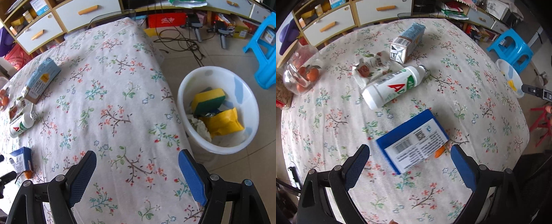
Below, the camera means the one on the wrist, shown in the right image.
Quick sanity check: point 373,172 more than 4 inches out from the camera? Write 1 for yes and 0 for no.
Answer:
1
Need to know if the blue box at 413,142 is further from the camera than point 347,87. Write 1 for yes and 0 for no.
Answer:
0
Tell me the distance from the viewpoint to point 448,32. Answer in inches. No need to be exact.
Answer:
Its depth is about 11 inches.
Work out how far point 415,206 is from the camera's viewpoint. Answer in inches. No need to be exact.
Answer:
It's about 5 inches away.
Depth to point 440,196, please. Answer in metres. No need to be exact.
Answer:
Depth: 0.14 metres.
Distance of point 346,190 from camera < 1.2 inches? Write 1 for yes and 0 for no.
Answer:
0
